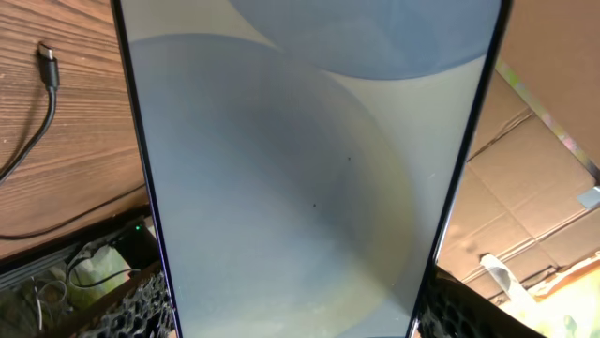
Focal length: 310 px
How much farther off is point column 538, row 16 than point column 139, row 77? I need it in inches. Round it.
Approximately 18in
How much farther off is point column 532, row 172 than point column 184, row 65? I need it in inches. Round it.
Approximately 30in
How much farther off is point column 346, row 314 than point column 211, row 130? I need it in inches. Round it.
Approximately 1in
Compute the norm of the vector from point column 538, row 16 to point column 532, row 172. I need it in inches. Round it.
Approximately 18in
quick q: point column 266, row 137 under 5in from the cam? Yes or no?
Yes
